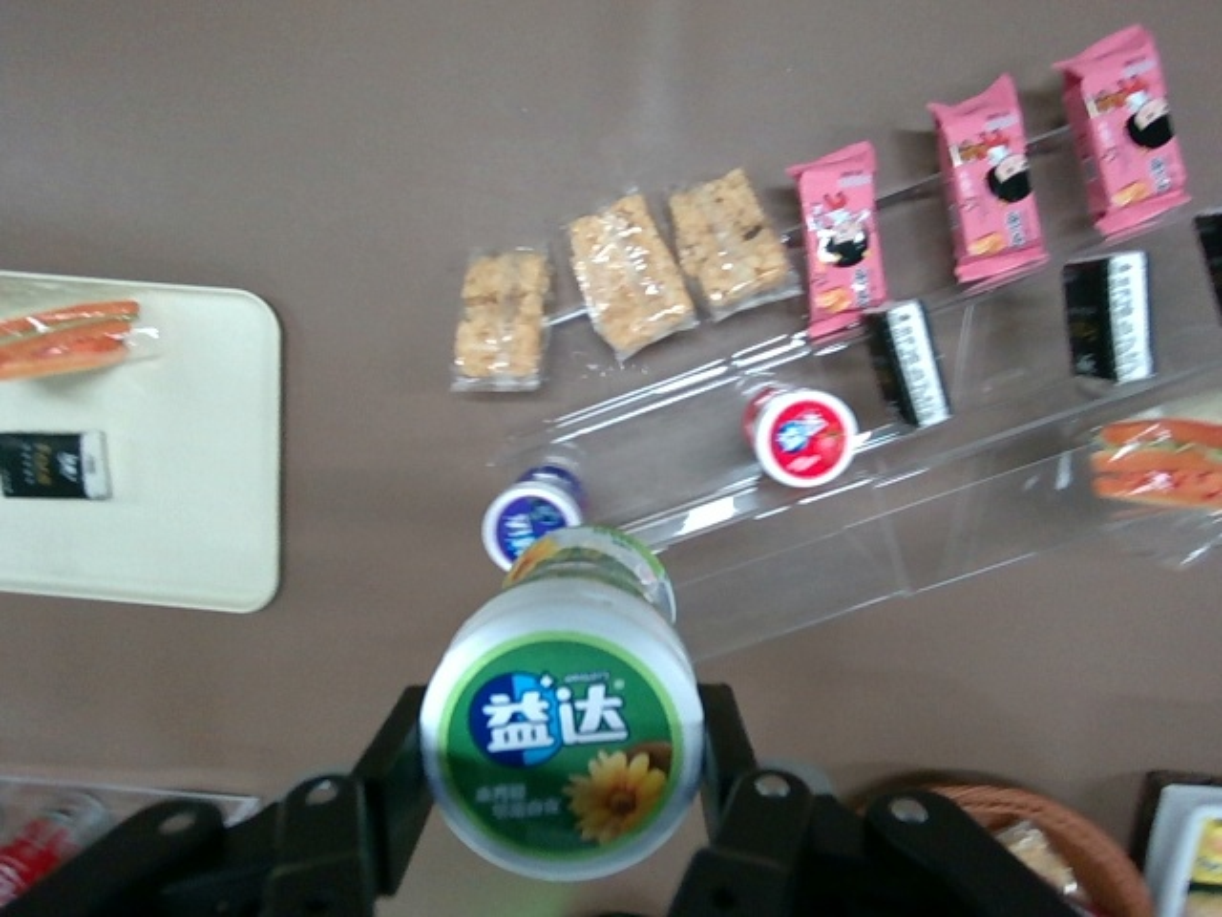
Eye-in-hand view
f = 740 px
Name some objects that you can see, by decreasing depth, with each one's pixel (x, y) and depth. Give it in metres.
red bottle: [65, 826], 0.638 m
white plastic tray: [191, 428], 0.601 m
brown wicker basket: [1112, 879], 0.593 m
clear plastic display rack: [663, 455], 0.587 m
black white small box: [33, 465], 0.583 m
packaged sandwich: [94, 335], 0.562 m
packaged sandwich: [634, 293], 0.532 m
packaged sandwich: [501, 337], 0.530 m
packaged sandwich: [736, 260], 0.515 m
pink snack packet: [846, 277], 0.500 m
pink snack packet: [997, 232], 0.491 m
pink snack packet: [1127, 148], 0.479 m
black white small box: [904, 356], 0.431 m
red white round container: [800, 438], 0.414 m
packaged sandwich: [1171, 455], 0.382 m

